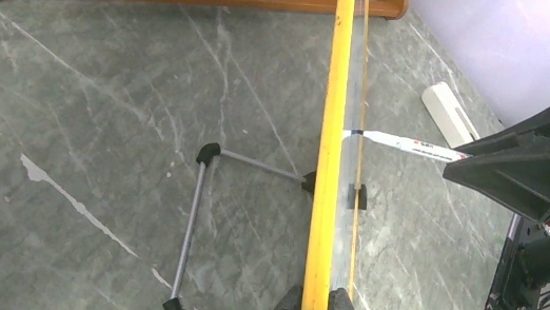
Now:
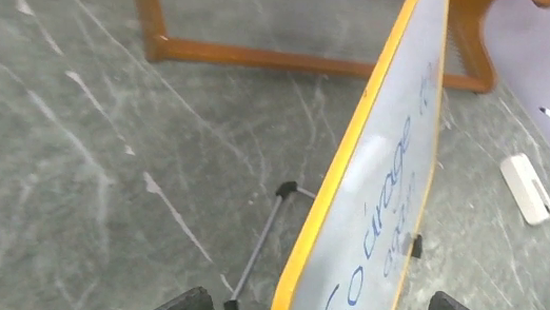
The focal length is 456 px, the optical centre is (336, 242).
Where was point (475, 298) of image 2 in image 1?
[422, 241]
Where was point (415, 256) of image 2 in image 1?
[362, 208]
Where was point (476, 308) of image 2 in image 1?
[423, 251]
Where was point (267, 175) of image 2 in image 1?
[181, 139]
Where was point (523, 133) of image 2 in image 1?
[436, 59]
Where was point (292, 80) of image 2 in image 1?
[187, 16]
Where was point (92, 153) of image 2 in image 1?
out of view
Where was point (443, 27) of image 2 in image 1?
out of view
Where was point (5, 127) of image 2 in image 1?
out of view
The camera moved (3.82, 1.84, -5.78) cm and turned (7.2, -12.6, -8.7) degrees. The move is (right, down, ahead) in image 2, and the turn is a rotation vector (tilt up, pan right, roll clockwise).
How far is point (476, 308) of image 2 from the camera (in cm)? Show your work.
Same point in image 1: (423, 251)
Lens distortion: small
Corrected for the turn = (423, 251) rotated by (-7.2, 12.6, 8.7) degrees = (528, 334)
Disparity in x = 528 - 476 = 52 px
Pixels from centre = 528 - 336 = 192 px
Depth = (focal length × move right - pixels from centre × move ahead) / disparity = (456 × 3.82 - 192 × (-5.78)) / 52 = (1741.92 - (-1109.76)) / 52 = 2851.68 / 52 = 54.8 cm
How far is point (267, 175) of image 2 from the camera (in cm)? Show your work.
Same point in image 1: (181, 139)
Lens distortion: small
Corrected for the turn = (181, 139) rotated by (-7.2, 12.6, 8.7) degrees = (300, 188)
Disparity in x = 300 - 267 = 33 px
Pixels from centre = 300 - 336 = -36 px
Depth = (focal length × move right - pixels from centre × move ahead) / disparity = (456 × 3.82 - (-36) × (-5.78)) / 33 = (1741.92 - 208.08) / 33 = 1533.84 / 33 = 46.5 cm
